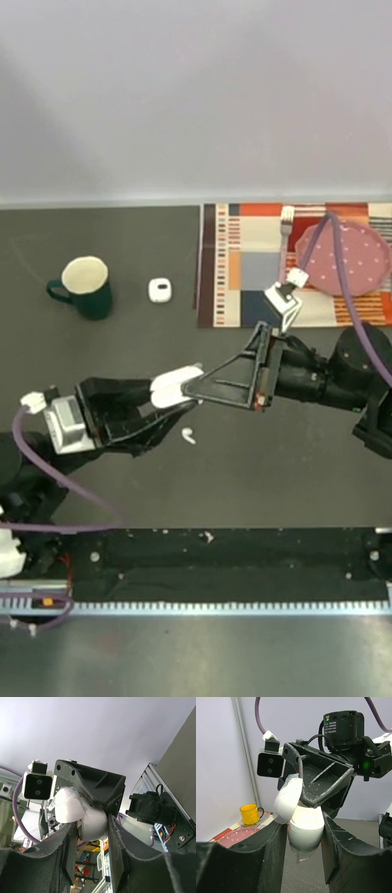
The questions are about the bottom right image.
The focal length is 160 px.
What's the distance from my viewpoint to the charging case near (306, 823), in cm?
11 centimetres.

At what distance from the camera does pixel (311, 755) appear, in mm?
201 millimetres.

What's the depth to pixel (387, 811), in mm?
451 millimetres.

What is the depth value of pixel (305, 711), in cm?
75 centimetres.

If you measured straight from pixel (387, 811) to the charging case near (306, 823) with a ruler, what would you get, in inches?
17 inches.

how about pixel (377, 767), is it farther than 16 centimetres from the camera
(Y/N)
Y.

